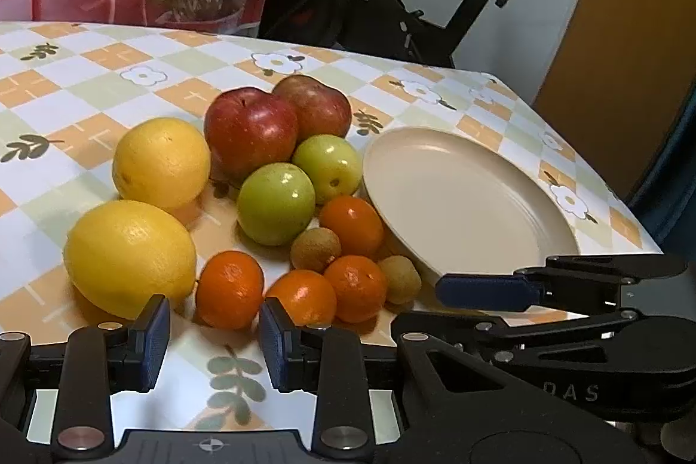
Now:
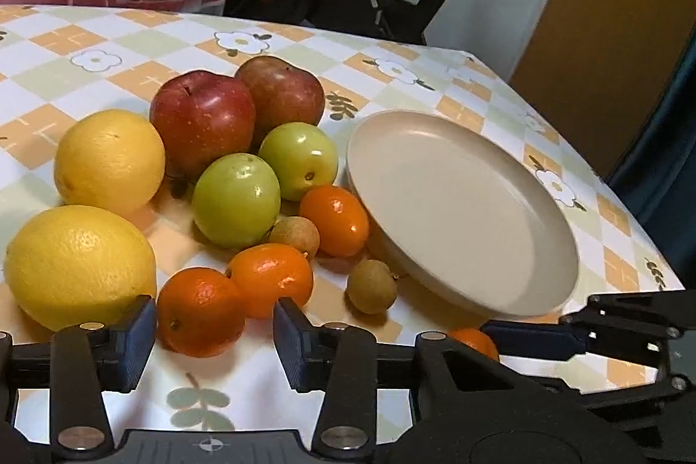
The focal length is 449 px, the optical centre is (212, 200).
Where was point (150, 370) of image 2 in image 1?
[193, 340]
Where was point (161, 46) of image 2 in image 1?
[202, 65]
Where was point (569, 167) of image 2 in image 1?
[584, 183]
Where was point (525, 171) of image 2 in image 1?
[537, 183]
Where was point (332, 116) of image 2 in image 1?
[359, 131]
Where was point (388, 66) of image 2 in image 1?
[413, 87]
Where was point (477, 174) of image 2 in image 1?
[491, 186]
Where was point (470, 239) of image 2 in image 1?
[482, 243]
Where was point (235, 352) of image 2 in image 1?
hidden
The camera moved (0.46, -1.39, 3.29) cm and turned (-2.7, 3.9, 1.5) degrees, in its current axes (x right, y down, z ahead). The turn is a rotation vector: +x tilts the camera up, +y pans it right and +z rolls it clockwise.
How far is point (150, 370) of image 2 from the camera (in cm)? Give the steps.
Match in image 1: (193, 340)
Lens distortion: too large to triangulate
Depth ≈ 18.2 cm
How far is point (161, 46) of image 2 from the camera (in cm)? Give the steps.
Match in image 1: (202, 65)
Lens distortion: too large to triangulate
Depth ≈ 40.5 cm
